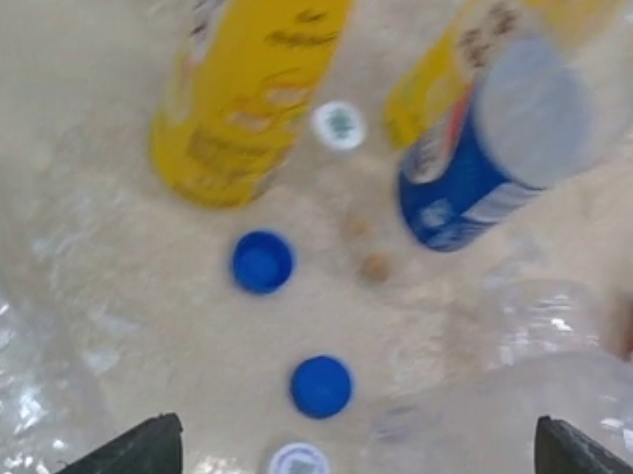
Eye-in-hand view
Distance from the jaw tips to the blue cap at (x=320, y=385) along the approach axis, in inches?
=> 5.0
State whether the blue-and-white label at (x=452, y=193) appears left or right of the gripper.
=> right
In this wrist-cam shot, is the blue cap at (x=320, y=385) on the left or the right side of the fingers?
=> left
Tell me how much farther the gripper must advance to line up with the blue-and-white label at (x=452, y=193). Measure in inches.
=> 5.9
